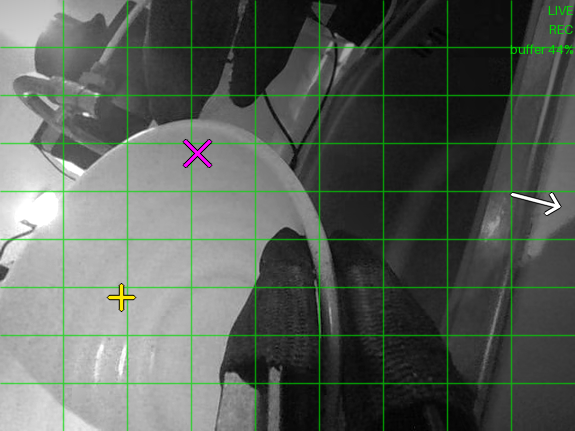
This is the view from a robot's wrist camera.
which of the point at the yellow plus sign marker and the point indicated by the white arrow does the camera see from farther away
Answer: The point at the yellow plus sign marker.
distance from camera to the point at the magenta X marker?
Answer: 13.3 cm.
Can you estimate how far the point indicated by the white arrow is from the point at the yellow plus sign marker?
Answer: 18.4 cm.
